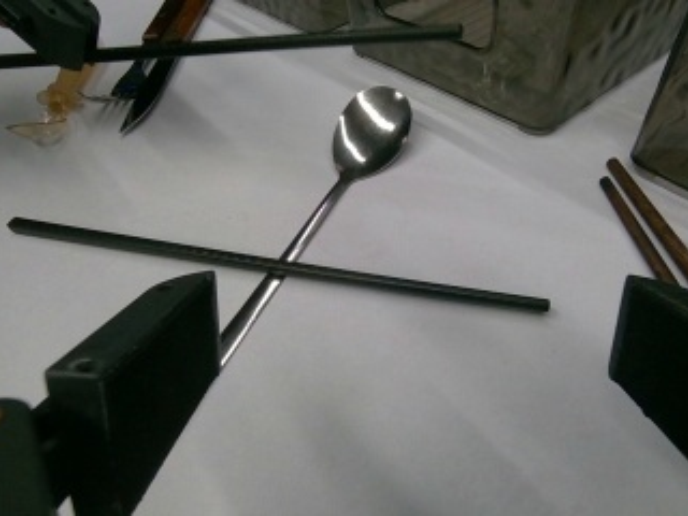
Which sits in front relative to the camera, pixel [388, 336] or the spoon near [368, 123]? pixel [388, 336]
Let me know the depth of pixel [263, 151]. 0.243 m
Say which is more distant from the camera: pixel [624, 117] or pixel [168, 416]. pixel [624, 117]
When you look at this photo, can you tell me which of the two, pixel [291, 179] or pixel [562, 271], is positioned farther away from the camera that took it? pixel [291, 179]
